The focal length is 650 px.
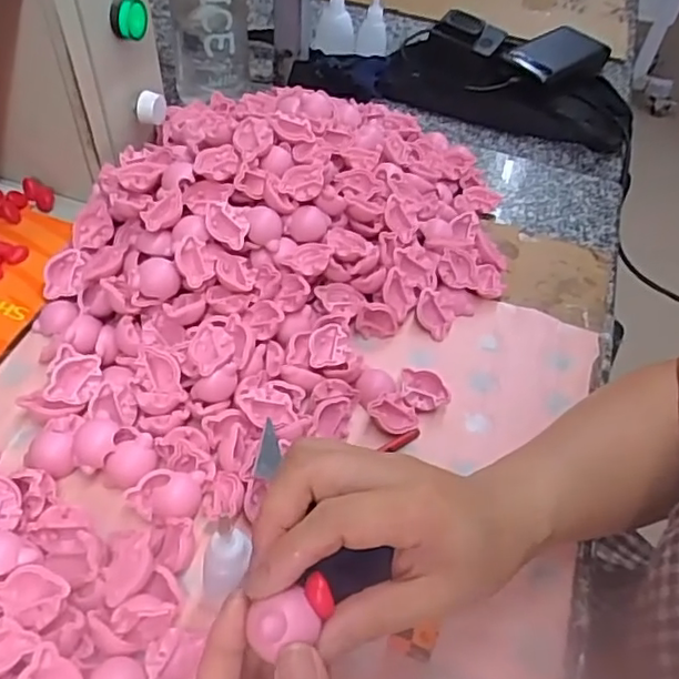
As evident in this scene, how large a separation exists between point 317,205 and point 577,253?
234 mm

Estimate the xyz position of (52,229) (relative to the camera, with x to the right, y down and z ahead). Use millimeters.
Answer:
(-220, -85, 498)

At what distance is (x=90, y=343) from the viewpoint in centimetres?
42.5

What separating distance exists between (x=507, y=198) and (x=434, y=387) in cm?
24.5

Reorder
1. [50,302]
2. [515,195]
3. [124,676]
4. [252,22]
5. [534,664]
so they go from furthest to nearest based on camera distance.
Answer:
[252,22]
[515,195]
[50,302]
[534,664]
[124,676]

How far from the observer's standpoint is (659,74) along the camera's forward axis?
5.919 feet

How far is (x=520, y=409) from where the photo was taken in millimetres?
446

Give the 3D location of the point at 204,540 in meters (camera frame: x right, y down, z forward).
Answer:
(-0.077, 0.116, 0.372)

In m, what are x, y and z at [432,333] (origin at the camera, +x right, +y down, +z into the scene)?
(0.069, -0.005, 0.480)

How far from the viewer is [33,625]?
0.30m

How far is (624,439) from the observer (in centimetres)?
35.0

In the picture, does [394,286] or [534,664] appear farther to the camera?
[394,286]

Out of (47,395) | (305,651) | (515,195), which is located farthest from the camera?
(515,195)

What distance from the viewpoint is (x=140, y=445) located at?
380mm

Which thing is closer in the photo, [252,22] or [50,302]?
[50,302]

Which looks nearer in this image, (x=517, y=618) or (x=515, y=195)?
(x=517, y=618)

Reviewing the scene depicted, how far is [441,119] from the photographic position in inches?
26.42

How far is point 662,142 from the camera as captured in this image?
189.6cm

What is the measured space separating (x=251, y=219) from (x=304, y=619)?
0.29 metres

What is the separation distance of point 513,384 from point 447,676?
202 mm

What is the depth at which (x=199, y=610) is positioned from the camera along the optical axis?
0.34 m

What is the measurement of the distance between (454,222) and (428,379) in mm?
162

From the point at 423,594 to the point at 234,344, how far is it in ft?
0.68
